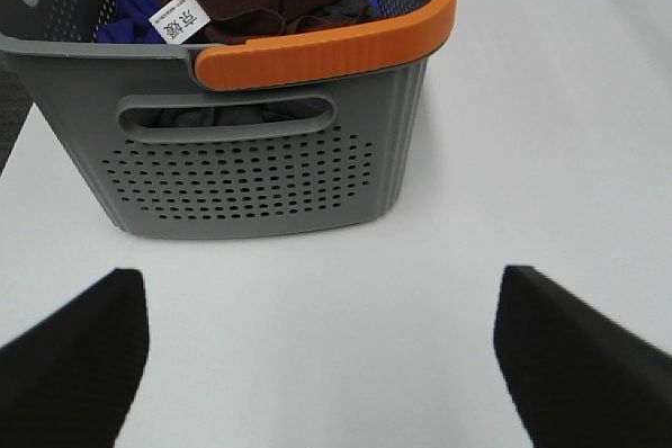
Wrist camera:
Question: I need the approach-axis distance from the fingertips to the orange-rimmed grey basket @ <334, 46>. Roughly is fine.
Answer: 17 centimeters.

